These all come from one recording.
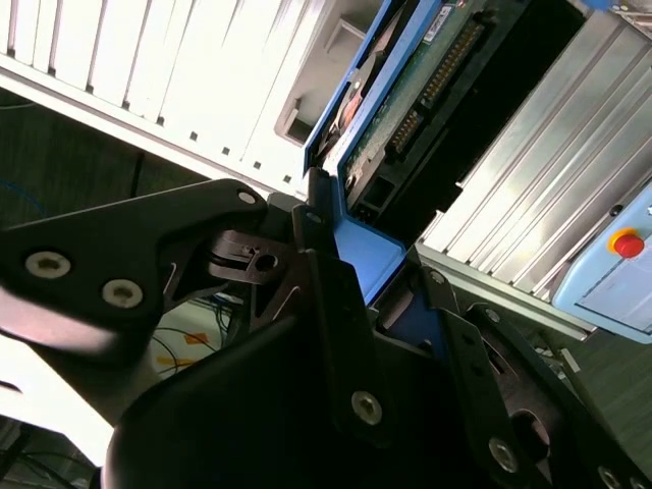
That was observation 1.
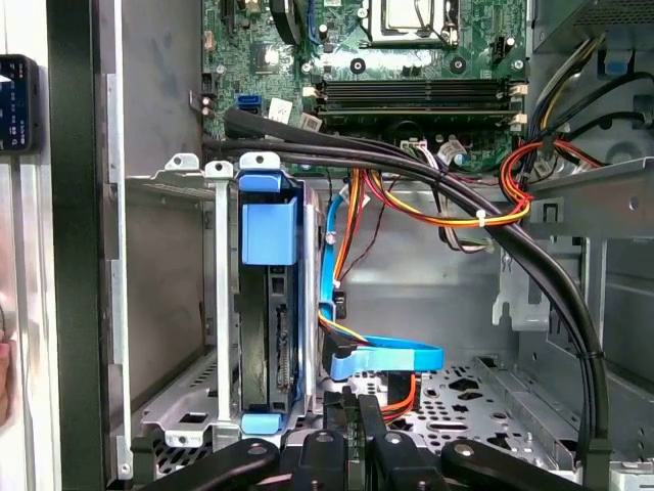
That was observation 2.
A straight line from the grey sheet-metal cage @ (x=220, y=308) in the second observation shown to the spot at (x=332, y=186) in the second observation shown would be 16.5 cm long.
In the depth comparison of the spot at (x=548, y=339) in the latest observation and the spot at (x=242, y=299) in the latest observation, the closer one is the spot at (x=242, y=299) in the latest observation.
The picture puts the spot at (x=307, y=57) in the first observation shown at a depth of 41.9 cm.
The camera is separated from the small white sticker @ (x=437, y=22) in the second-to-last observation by 13.1 cm.
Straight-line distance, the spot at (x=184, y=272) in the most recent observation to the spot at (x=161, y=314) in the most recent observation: 4.6 cm.
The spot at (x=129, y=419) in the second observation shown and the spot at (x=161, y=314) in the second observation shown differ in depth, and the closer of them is the spot at (x=129, y=419) in the second observation shown.
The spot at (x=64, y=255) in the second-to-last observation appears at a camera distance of 7.0 cm.
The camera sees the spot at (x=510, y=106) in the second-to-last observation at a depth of 11.1 cm.
